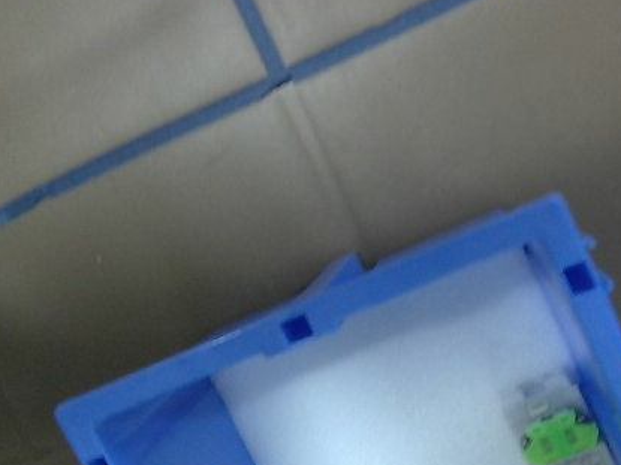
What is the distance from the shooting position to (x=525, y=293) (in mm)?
346

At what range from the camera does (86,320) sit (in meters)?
0.419

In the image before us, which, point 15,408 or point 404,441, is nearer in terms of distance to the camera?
point 404,441

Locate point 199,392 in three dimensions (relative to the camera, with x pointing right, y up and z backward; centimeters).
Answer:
(-5.8, -8.4, -36.4)

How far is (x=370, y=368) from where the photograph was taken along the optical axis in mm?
367

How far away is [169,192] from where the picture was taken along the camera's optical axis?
1.319 feet

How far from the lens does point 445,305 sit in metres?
0.357

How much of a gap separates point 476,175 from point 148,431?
0.207 meters

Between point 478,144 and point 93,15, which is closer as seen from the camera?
point 478,144

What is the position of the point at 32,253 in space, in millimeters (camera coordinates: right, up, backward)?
(-164, -13, -422)

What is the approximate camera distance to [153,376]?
0.852ft

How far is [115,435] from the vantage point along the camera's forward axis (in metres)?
0.279

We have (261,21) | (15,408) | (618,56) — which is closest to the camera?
(618,56)

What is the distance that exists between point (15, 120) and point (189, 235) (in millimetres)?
121

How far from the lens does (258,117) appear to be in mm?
387

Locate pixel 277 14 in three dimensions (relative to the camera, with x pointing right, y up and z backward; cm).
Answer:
(-1.7, 11.7, -38.3)

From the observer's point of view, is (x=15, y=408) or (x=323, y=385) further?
(x=15, y=408)

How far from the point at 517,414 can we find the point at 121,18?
0.305 metres

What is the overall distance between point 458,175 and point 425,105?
41 millimetres

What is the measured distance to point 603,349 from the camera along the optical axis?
0.223m

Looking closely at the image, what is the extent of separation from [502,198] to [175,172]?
182mm

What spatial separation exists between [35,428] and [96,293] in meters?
0.095

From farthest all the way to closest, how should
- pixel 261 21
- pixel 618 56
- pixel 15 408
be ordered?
pixel 15 408 > pixel 261 21 > pixel 618 56
